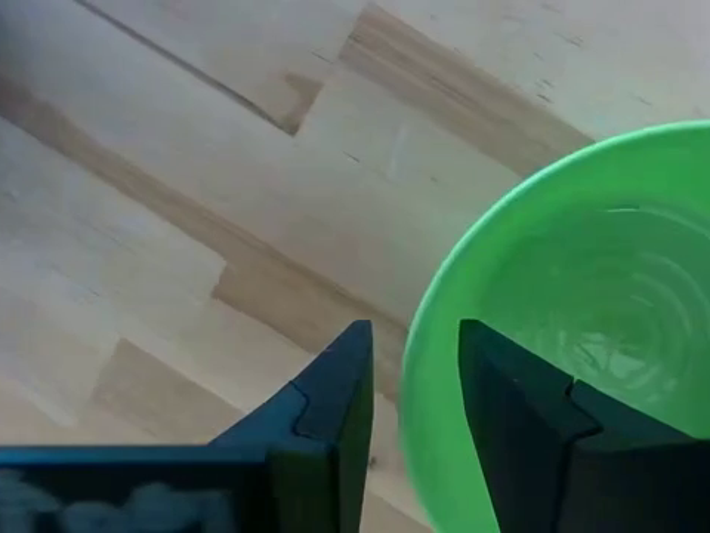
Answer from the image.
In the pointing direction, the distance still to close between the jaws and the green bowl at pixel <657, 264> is 0.030 m.
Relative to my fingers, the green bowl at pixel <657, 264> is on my right.
